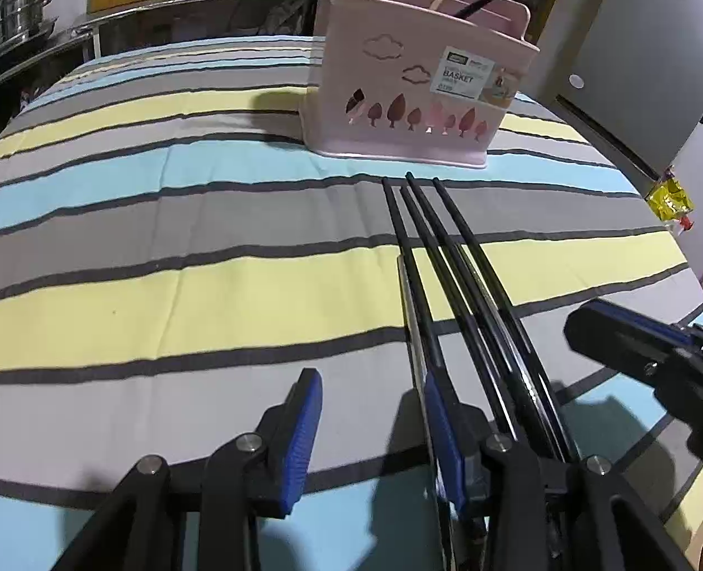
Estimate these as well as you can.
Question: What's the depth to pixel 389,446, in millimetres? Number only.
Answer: 115

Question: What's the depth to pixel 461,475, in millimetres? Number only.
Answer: 68

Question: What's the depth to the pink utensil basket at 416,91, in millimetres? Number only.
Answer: 189

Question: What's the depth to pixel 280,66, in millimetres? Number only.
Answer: 304

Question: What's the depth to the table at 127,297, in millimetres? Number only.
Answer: 130

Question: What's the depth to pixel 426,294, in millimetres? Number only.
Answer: 159

